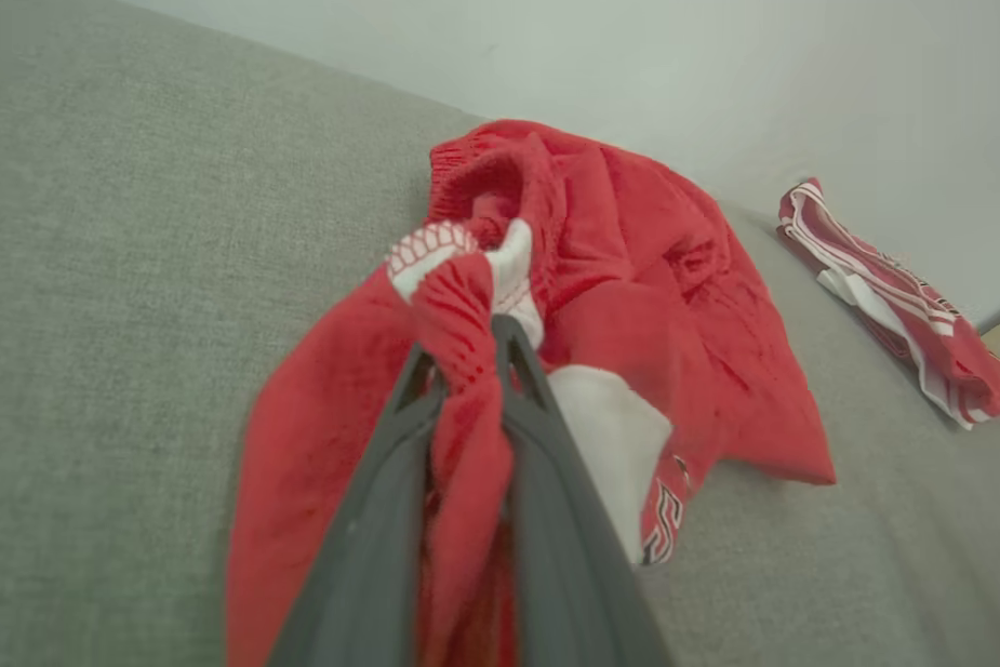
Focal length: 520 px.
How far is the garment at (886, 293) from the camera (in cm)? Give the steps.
Real size ≈ 20.6 cm
Edge pixels: (790, 190), (999, 414)
Apparent size = √((999 − 790)² + (414 − 190)²) = 306 px
Depth = focal length × real size / apparent size = 520 × 20.6 / 306 = 35.0 cm
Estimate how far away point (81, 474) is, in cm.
10.6
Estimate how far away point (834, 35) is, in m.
0.52
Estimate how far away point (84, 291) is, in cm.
13.2
